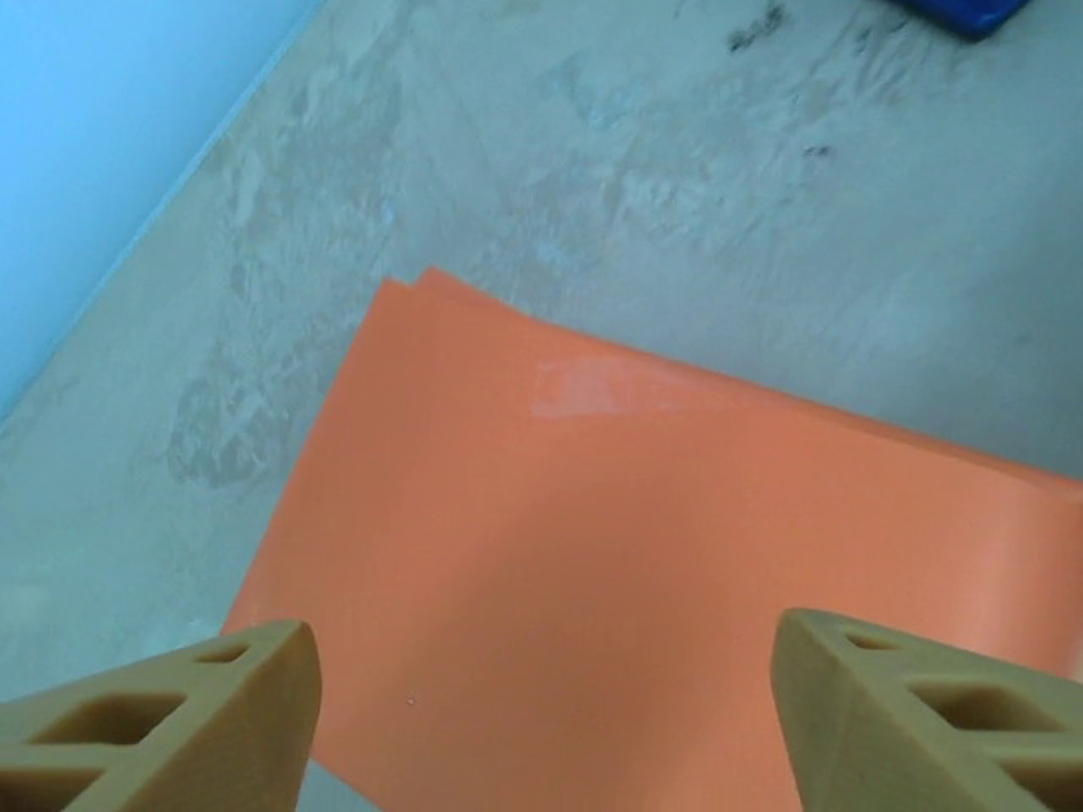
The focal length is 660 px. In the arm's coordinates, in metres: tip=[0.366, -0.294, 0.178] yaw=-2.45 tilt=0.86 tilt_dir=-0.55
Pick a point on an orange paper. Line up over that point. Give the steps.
Orange paper: at (643, 542)
Spot straight below the gripper: (654, 641)
Error right in the image ≈ -0.002 m
Error up in the image ≈ 0.025 m
Image right, in the arm's axes = (cos(yaw), sin(yaw)) = (cos(-2.45), sin(-2.45)) = (-0.770, -0.638)
Image up, in the arm's axes = (-sin(yaw), cos(yaw)) = (0.638, -0.770)
Move = error right × image right + error up × image up = -0.002 × (-0.770, -0.638) + 0.025 × (0.638, -0.770) = (0.017, -0.018) m
Goal = tip + move = (0.366, -0.294) + (0.017, -0.018) = (0.383, -0.312) m
Distance to move = √(0.017² + (-0.018)²) = 0.025 m
Lined up already (within 0.02 m)? 0.025 ≥ 0.02, so no
